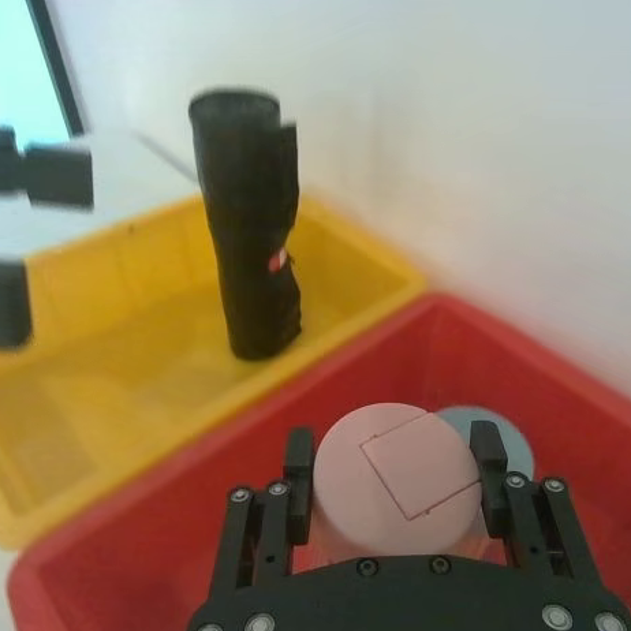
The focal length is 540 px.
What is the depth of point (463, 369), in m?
0.294
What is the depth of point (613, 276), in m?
0.263
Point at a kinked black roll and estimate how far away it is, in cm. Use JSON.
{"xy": [245, 146], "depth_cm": 23.5}
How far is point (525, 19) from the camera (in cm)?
24.2
